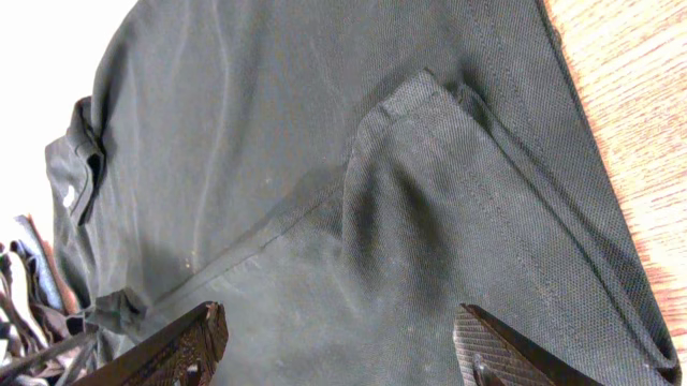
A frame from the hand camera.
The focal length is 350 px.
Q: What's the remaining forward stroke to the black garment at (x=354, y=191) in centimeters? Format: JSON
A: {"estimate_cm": 9.3}
